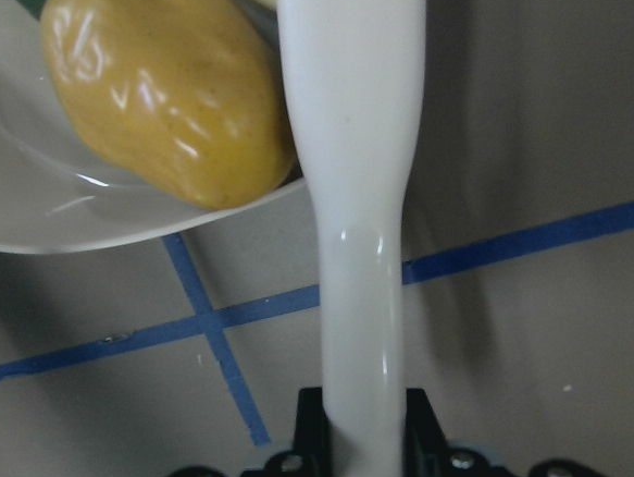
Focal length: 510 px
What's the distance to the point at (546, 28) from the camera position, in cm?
Around 16.6 centimeters.
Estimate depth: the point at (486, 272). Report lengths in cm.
It's roughly 19.7 centimeters from the lens.
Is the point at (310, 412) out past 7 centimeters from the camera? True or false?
True.
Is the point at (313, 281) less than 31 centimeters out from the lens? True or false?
True.
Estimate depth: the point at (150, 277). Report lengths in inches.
About 9.3 inches from the camera.
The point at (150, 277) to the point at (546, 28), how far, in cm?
Around 19.1 centimeters, point to point.
